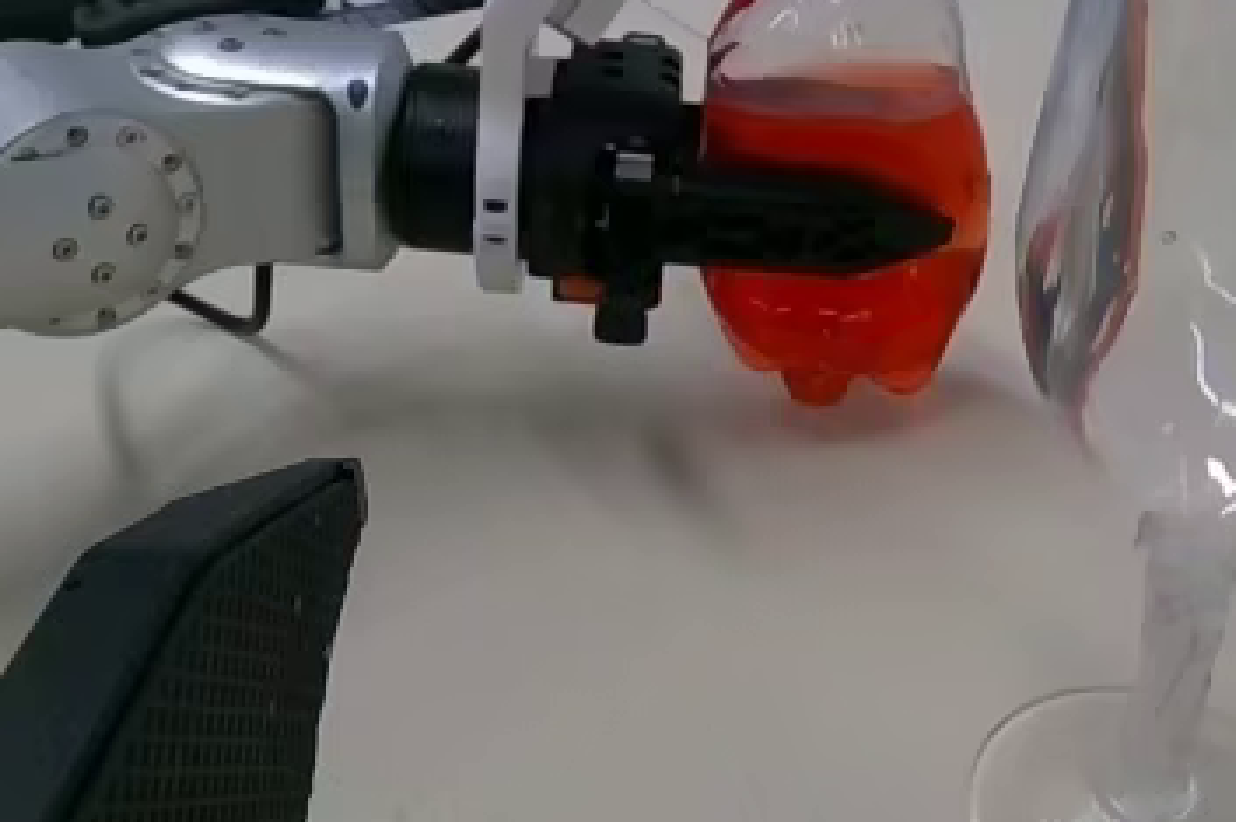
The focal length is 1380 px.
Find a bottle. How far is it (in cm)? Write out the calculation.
Pixel: (835, 54)
Edge pixels: (705, 111), (975, 111)
Apparent span = 975 - 705 = 270 px
True span ≈ 6.6 cm
Distance from the camera = focal length * true span / apparent span = 1380 * 6.6 / 270 = 33.7 cm
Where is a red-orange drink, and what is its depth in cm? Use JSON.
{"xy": [891, 124], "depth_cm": 32.6}
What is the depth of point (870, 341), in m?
0.360
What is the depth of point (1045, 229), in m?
0.194
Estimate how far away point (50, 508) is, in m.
0.362
